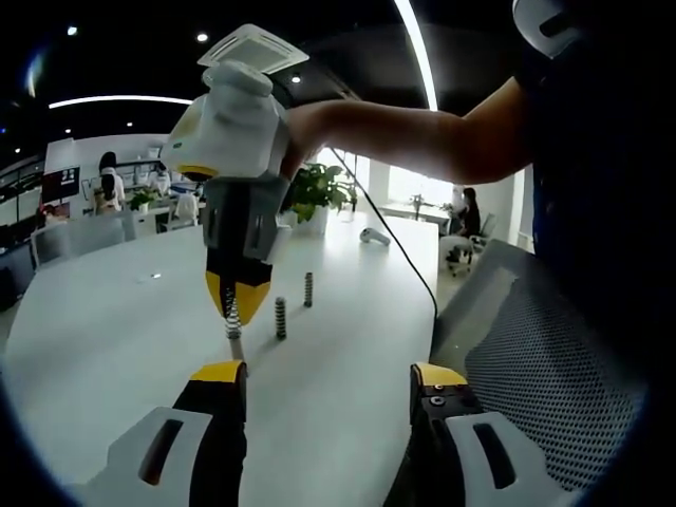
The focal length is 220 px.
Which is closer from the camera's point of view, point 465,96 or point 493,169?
point 493,169

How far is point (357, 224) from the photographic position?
1357 mm

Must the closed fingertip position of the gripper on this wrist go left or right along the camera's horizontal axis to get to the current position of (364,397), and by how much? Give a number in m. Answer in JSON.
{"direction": "right", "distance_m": 0.027}

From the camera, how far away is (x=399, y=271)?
1.882ft

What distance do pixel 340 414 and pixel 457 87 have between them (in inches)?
173.73

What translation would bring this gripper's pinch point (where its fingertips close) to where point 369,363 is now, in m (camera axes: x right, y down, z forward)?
(0.038, 0.066, 0.134)

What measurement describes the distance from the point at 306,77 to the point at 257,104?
421.4cm

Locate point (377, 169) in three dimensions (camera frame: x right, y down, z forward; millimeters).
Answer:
(982, -2115, 4778)

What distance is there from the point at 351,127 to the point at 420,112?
9.0 cm

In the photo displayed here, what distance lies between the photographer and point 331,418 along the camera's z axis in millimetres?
171

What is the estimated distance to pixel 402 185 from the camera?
4459 millimetres

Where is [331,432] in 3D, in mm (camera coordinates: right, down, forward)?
(-3, 151, 156)

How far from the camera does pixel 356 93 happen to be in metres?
3.440

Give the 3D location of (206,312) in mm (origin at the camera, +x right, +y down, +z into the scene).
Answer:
(-212, 84, 320)

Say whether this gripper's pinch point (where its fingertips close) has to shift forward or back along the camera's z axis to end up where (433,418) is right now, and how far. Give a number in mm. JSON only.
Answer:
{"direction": "back", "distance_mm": 57}

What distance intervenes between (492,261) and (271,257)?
11.99 inches

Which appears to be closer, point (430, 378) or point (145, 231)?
point (430, 378)

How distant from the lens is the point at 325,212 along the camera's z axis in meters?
0.930

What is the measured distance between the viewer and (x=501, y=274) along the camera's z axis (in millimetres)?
245

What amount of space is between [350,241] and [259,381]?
73.1cm

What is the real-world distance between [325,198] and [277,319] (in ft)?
2.233

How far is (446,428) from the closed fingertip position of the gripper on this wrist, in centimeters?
7.3

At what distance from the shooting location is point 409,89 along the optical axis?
3.013 meters

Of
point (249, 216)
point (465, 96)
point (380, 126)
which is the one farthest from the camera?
point (465, 96)

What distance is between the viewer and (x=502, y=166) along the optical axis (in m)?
0.208

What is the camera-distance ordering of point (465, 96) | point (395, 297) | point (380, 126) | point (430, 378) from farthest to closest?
point (465, 96)
point (395, 297)
point (380, 126)
point (430, 378)

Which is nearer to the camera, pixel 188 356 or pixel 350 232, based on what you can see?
pixel 188 356
